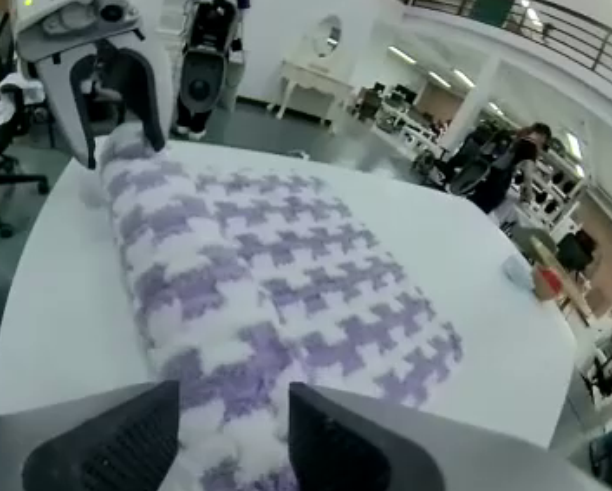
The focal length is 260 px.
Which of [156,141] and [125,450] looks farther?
[156,141]

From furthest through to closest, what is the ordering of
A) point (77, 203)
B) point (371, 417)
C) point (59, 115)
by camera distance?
point (77, 203)
point (59, 115)
point (371, 417)

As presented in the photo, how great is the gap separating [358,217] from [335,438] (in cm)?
32.6

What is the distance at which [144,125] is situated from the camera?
0.197 m

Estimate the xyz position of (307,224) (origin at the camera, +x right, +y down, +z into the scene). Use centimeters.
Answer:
(0.2, -2.5, 31.8)

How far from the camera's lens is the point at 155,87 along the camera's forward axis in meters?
0.182

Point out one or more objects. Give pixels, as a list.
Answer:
- towel roll (188, 268)

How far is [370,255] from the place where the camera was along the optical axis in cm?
32.5

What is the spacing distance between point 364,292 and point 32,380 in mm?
286

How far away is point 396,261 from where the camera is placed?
1.125 ft

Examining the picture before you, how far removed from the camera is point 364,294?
0.271 m

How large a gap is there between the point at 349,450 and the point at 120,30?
294mm

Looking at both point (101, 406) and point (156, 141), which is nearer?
point (101, 406)

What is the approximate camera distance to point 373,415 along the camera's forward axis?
0.080 m

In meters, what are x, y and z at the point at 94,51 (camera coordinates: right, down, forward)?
(-0.151, -0.159, 0.136)

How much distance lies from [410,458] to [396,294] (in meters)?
0.249

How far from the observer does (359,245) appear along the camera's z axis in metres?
0.333

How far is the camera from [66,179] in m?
0.208
